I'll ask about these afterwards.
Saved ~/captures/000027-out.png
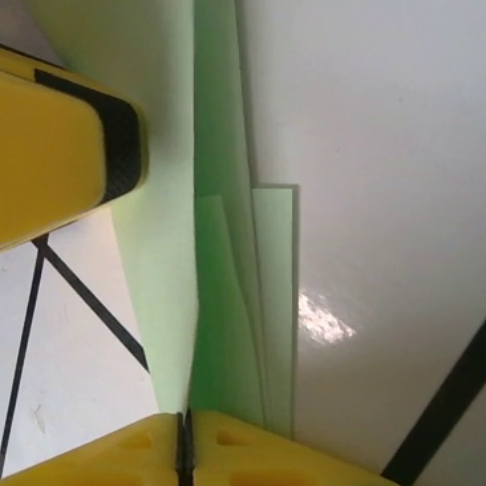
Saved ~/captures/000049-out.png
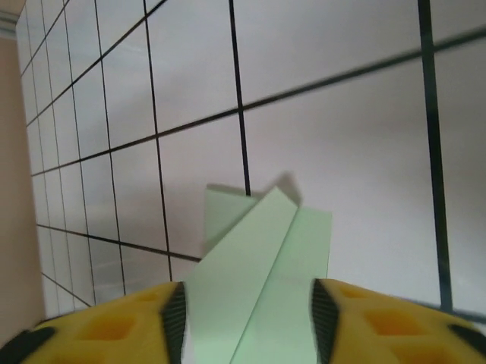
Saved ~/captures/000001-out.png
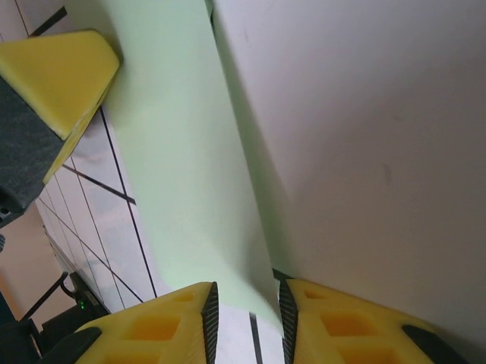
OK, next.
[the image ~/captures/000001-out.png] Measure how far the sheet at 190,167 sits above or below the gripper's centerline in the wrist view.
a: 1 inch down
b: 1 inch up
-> b
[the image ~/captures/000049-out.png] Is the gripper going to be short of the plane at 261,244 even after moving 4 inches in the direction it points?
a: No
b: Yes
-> a
